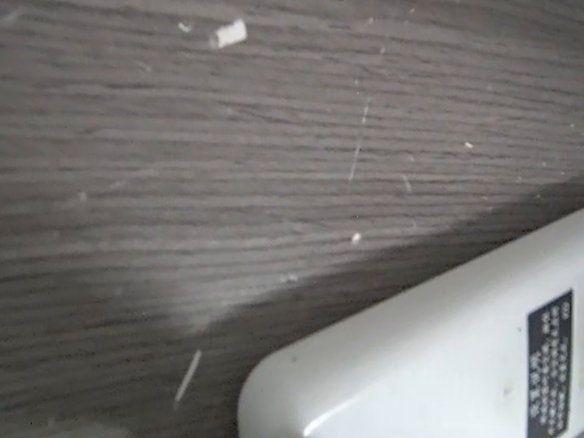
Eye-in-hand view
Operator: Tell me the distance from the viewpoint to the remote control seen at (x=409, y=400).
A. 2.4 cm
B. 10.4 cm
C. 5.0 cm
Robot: B
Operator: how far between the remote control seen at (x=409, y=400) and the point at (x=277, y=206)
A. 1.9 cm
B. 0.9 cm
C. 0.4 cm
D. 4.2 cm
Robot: D
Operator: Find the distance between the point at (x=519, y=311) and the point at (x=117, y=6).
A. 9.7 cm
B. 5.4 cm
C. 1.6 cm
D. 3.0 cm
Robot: A
